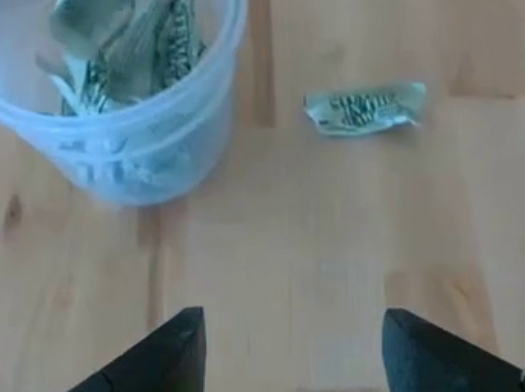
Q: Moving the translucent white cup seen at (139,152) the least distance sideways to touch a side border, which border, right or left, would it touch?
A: Left
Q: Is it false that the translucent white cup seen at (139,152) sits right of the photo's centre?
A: Yes
